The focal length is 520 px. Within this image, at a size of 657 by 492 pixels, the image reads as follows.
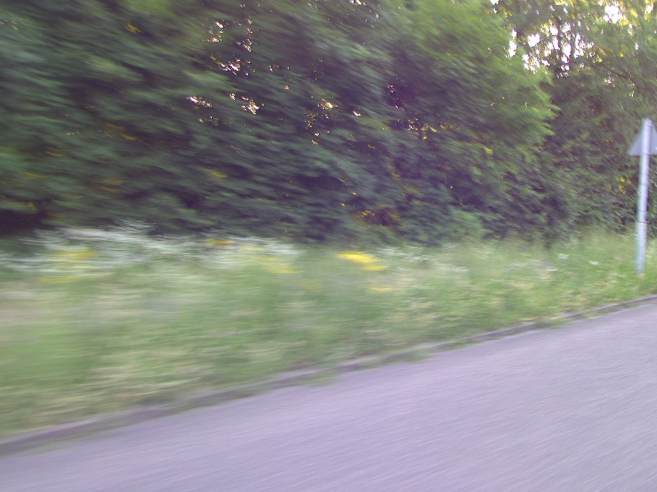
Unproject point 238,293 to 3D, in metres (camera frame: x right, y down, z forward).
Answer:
(-0.88, 0.45, 5.34)

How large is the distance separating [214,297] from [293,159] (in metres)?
6.07

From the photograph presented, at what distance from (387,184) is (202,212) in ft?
15.8

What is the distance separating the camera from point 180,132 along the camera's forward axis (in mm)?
9530

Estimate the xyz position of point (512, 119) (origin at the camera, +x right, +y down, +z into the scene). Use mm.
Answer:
(4825, -3189, 13139)

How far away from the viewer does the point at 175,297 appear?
4.88 meters

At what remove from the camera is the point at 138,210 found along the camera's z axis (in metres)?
9.91

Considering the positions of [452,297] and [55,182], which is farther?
[55,182]

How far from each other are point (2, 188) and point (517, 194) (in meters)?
12.3

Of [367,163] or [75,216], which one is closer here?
[75,216]

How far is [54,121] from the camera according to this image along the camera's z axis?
29.9ft

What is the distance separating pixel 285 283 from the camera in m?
5.72

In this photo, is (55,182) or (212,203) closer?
(55,182)

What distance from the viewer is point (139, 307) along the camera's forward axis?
5.41 metres

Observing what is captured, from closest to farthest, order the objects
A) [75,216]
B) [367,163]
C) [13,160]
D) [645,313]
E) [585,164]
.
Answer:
1. [645,313]
2. [13,160]
3. [75,216]
4. [367,163]
5. [585,164]

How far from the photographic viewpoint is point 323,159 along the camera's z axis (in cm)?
1065

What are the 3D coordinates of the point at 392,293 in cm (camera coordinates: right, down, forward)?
(75, 53, 604)

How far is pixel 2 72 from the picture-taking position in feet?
30.5

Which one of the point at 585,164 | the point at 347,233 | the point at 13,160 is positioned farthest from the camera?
the point at 585,164

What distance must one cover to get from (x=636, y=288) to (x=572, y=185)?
7.56 m

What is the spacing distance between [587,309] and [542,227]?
8.29 meters

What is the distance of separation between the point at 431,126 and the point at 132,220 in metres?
7.16

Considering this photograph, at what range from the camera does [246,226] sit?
10543 millimetres
